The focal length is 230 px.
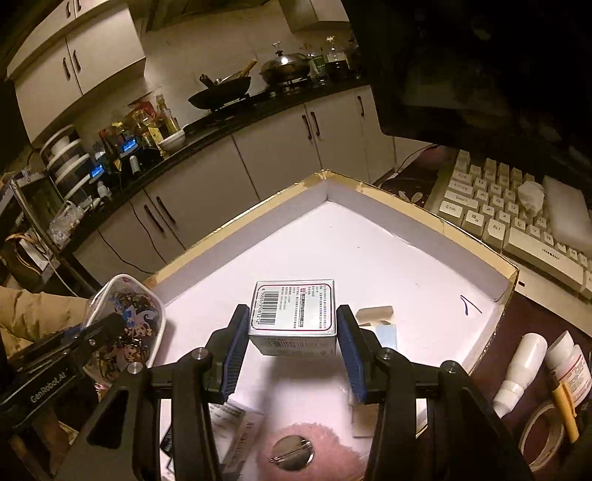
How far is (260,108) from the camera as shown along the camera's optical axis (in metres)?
0.81

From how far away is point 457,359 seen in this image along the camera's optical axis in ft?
0.37

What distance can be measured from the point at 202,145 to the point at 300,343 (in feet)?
2.65

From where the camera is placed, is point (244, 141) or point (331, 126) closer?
point (244, 141)

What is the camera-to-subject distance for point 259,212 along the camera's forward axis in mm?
231

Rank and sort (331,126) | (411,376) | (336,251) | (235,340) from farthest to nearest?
(331,126), (336,251), (235,340), (411,376)

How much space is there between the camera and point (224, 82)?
746 millimetres

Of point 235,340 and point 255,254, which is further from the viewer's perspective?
point 255,254

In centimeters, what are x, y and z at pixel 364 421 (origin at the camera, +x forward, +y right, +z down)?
(10.4, 4.3, 10.3)

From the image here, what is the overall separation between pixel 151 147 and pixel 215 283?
0.81 metres

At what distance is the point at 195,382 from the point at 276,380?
0.331ft

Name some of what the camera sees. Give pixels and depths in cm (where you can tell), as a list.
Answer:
- small white carton (293, 315): 11.0 cm
- printed packet (236, 425): 9.5 cm
- shallow gold-rimmed box tray (425, 218): 16.8 cm
- tape roll (542, 440)
- cream keyboard (510, 221)
- white bottle (520, 374)

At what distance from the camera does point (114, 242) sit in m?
0.63

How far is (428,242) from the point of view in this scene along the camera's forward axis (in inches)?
6.77

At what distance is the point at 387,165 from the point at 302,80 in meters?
0.82

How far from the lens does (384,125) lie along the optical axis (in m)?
0.26

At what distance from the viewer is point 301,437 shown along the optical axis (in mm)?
94

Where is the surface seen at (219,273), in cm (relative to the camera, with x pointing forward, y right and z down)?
(22.9, -7.7, 2.4)
